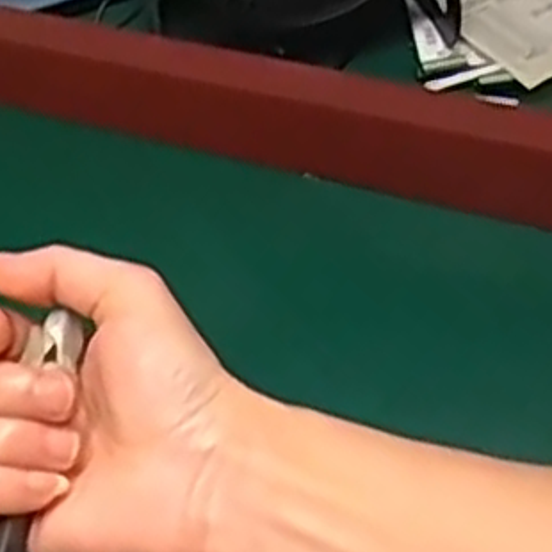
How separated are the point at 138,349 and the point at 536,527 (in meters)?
0.12

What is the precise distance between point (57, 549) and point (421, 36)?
33.2 cm

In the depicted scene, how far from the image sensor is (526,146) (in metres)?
0.42

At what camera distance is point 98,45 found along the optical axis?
48.1 centimetres

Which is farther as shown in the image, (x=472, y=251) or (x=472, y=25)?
(x=472, y=25)

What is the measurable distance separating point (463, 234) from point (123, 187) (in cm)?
15.3

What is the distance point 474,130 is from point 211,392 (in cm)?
17.1

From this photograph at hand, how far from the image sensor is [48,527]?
31.7cm

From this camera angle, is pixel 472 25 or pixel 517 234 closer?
pixel 517 234

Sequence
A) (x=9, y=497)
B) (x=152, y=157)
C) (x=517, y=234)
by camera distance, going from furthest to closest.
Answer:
(x=152, y=157) > (x=517, y=234) > (x=9, y=497)

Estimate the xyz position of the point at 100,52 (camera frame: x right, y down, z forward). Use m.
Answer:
(-0.076, -0.096, 0.477)

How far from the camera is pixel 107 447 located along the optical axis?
327 mm

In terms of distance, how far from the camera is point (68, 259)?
333 millimetres

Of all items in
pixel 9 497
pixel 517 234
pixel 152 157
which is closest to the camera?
pixel 9 497

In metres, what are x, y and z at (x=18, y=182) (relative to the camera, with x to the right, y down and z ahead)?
(-0.121, -0.044, 0.521)

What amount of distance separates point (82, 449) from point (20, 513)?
0.03m

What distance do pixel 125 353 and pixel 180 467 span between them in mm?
36

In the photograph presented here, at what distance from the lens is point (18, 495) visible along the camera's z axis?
31.3 centimetres

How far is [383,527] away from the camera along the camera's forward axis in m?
0.30

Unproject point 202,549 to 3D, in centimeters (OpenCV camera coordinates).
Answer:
(-2.0, 7.3, 30.4)

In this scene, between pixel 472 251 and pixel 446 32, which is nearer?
pixel 472 251

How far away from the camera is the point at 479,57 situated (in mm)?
527

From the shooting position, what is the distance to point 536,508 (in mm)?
296
